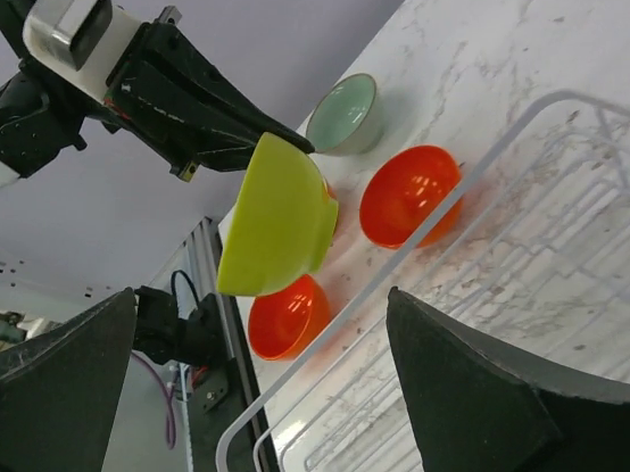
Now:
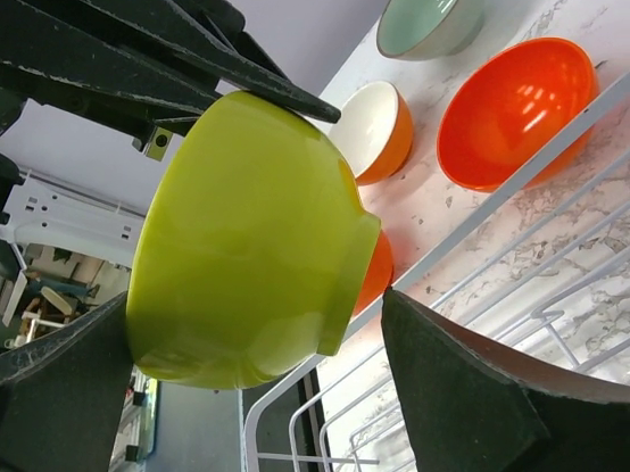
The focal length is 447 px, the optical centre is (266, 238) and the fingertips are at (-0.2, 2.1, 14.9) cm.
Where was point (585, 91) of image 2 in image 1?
[454, 180]
